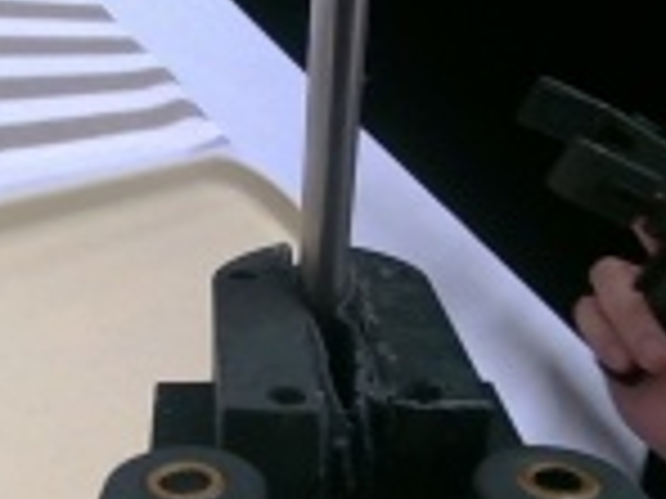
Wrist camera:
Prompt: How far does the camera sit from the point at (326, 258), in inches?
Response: 3.9

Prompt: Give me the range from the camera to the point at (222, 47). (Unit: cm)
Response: 55.2

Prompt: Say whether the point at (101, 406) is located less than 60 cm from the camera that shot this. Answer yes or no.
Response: Yes.

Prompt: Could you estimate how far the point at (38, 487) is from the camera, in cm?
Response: 21.7

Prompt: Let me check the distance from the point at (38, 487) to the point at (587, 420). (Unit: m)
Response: 0.351

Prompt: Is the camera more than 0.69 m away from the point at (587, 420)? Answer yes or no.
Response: No.

